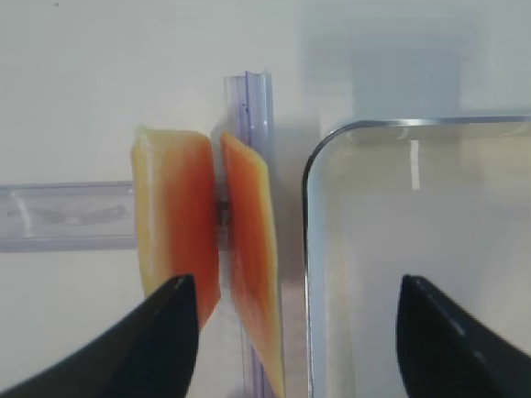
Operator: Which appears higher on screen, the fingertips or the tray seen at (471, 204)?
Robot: The tray seen at (471, 204).
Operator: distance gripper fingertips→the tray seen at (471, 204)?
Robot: Around 140 millimetres.
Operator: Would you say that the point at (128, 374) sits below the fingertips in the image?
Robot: Yes.
